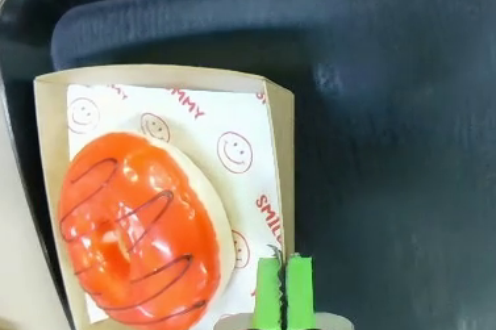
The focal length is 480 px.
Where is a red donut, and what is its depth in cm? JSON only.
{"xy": [136, 233], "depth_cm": 17.5}
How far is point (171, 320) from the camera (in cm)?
18.2
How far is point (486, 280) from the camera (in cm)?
23.2
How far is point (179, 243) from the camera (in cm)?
17.1
